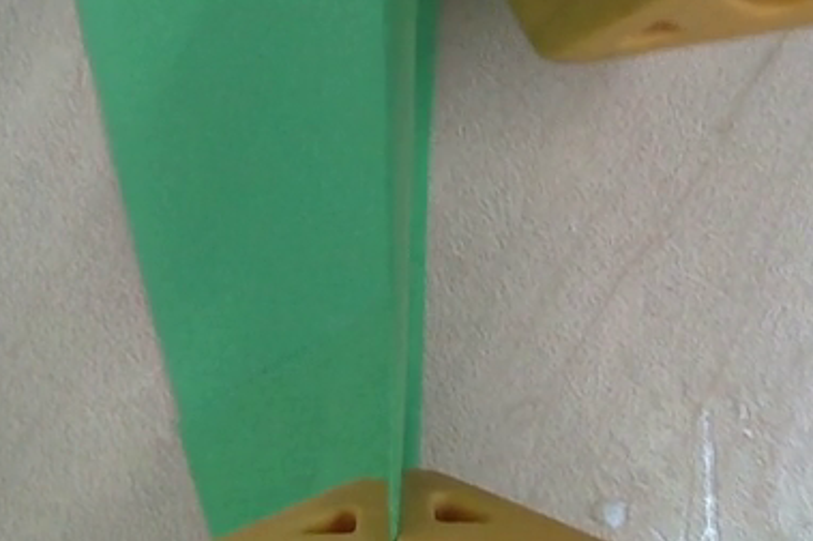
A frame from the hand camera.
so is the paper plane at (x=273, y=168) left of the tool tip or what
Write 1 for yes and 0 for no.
1

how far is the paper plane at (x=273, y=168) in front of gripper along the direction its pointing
6.0 cm

